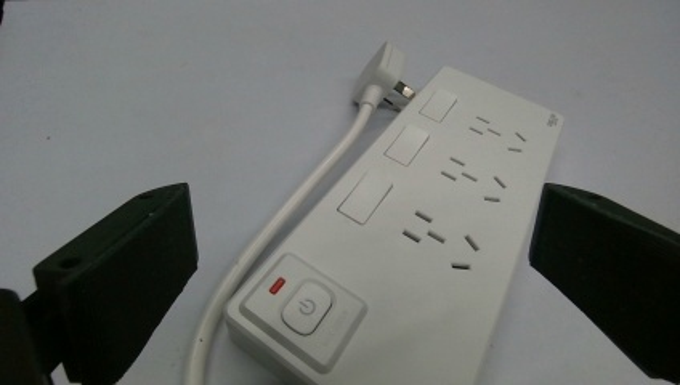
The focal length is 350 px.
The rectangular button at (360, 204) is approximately 0.5 in in width.
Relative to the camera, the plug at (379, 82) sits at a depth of 8.6 in.
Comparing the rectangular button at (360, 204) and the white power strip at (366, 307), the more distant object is the rectangular button.
